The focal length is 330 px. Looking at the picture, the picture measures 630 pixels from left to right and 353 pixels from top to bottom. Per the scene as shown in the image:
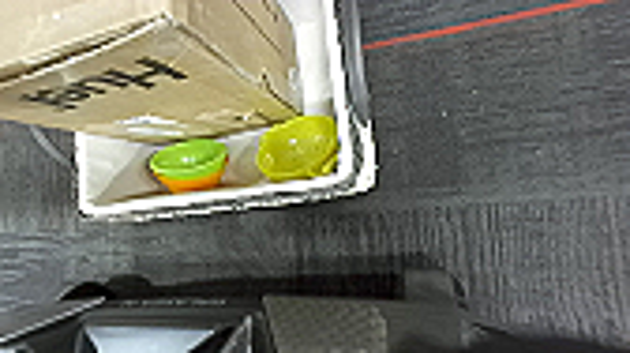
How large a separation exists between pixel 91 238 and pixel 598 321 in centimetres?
81.7

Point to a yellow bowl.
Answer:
[298, 148]

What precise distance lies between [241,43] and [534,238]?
427mm

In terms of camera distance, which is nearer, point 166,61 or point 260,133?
point 166,61

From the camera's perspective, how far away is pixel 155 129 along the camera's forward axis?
44.5cm

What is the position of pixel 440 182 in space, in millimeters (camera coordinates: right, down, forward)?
(189, 4, 459)

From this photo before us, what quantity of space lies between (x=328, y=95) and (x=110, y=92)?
0.300m

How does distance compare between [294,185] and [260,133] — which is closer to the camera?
[294,185]

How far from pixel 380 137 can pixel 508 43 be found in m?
0.209

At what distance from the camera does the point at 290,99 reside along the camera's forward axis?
0.438 m

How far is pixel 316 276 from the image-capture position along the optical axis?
50.6 cm

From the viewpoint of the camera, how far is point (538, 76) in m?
0.430

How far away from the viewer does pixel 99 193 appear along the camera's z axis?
1.491 feet

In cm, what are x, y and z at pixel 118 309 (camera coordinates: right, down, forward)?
(-22.0, 15.2, 38.1)

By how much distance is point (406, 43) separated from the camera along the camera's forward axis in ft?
1.580

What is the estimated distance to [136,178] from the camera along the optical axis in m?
0.518

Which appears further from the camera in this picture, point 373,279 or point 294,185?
point 373,279

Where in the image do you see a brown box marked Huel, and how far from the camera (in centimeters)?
(121, 76), 27.4 centimeters

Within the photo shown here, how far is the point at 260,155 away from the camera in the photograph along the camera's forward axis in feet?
1.522
